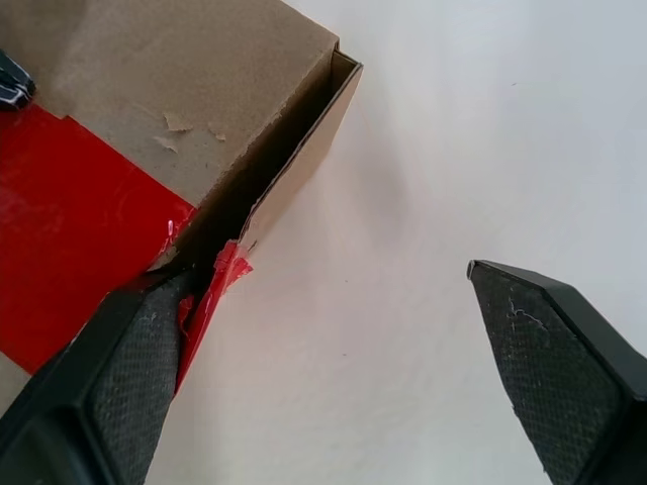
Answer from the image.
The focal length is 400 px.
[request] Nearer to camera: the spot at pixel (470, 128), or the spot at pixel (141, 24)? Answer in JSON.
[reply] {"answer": "spot at pixel (141, 24)"}
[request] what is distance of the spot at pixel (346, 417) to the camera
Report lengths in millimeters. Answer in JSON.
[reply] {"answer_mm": 143}
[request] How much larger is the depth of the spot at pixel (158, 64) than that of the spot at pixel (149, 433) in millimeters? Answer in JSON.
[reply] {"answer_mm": 32}
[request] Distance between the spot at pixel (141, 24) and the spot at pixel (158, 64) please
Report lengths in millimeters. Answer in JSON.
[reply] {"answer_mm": 13}
